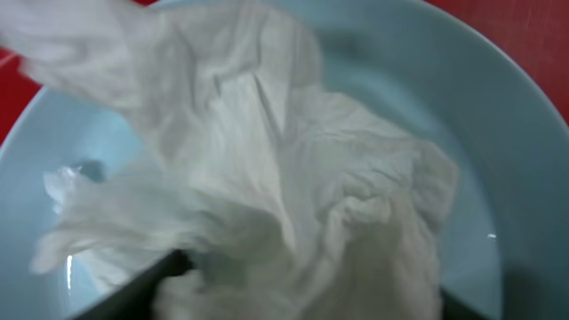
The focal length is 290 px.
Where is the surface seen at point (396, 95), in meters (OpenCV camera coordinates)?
(0.038, -0.022, 0.098)

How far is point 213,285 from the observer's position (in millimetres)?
96

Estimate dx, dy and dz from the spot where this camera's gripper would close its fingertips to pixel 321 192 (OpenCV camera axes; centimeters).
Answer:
(1.4, -2.3, 0.5)

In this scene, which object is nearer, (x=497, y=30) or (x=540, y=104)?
(x=540, y=104)

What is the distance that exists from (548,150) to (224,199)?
10.1 centimetres

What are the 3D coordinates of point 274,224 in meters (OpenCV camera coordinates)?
(-0.004, 0.022, 0.099)

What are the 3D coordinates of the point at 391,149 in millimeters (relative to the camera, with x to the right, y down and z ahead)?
(37, -4, 99)

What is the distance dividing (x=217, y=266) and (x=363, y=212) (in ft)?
0.175

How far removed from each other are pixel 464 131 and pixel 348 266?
5.9 centimetres

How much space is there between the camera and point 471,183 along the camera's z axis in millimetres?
98

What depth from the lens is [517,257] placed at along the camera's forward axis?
0.312 ft

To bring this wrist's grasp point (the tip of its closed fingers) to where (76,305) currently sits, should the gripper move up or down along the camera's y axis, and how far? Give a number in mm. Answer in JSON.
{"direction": "down", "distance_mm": 18}

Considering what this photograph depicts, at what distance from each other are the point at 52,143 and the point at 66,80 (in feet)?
0.074

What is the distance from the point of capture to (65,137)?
101 millimetres

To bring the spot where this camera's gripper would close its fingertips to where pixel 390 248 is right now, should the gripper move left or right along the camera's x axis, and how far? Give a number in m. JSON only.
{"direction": "right", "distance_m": 0.035}

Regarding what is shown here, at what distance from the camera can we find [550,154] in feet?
0.273

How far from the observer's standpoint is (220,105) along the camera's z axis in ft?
0.333

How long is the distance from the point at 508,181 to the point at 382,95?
4.9 centimetres

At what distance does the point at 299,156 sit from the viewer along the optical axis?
0.101 m

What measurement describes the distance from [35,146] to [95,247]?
0.131ft

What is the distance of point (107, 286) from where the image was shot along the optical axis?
10.1 centimetres

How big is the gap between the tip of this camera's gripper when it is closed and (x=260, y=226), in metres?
0.014

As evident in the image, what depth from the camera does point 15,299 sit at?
0.308 ft
